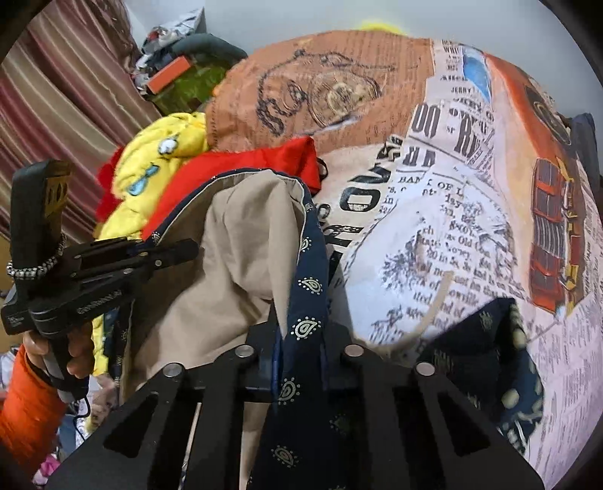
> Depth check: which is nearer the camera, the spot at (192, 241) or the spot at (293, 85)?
spot at (192, 241)
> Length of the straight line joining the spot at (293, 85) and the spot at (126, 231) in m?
0.403
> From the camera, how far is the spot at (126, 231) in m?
0.346
